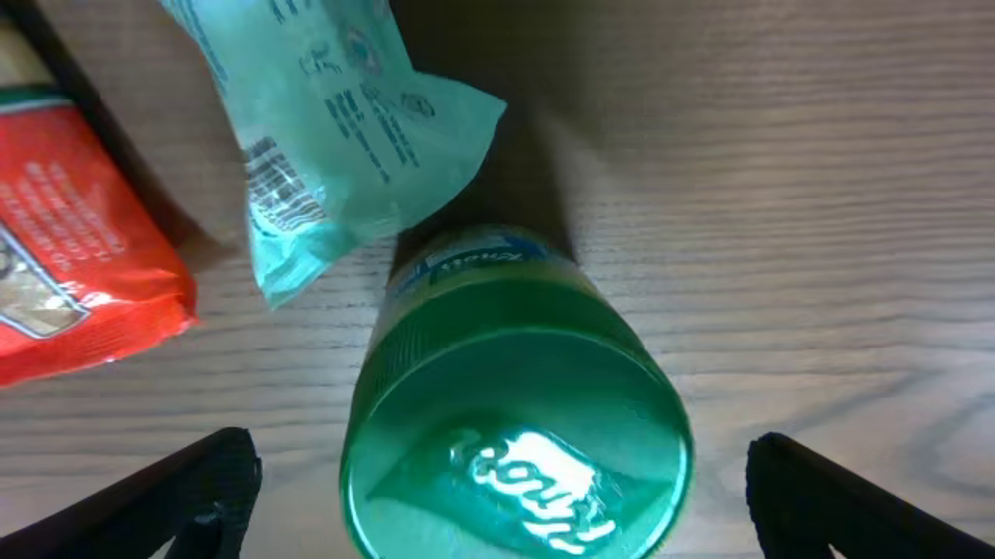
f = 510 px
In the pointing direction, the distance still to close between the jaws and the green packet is 4.0cm.
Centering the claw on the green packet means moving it 2.8cm left and 5.3cm up.
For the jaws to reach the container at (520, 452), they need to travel 0.4cm right, 0.6cm up and 0.4cm back.
